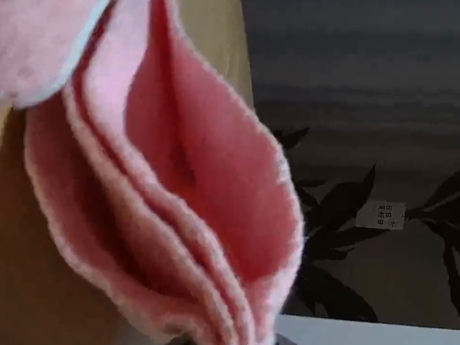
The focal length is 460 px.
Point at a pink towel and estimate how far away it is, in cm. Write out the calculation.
Pixel: (212, 174)
Edge pixels: (72, 266), (268, 131)
Size in pixels = sqrt((268 - 72)^2 + (266 - 131)^2) = 238 px
True size ≈ 6.5 cm
Depth = focal length * true size / size in pixels = 460 * 6.5 / 238 = 12.6 cm
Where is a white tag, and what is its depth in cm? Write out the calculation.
Pixel: (381, 214)
Edge pixels: (358, 213), (404, 216)
Size in pixels = sqrt((404 - 358)^2 + (216 - 213)^2) = 46 px
True size ≈ 12.0 cm
Depth = focal length * true size / size in pixels = 460 * 12.0 / 46 = 120.0 cm
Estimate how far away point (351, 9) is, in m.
0.973
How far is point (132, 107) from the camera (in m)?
0.134
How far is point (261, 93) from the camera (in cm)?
123.1
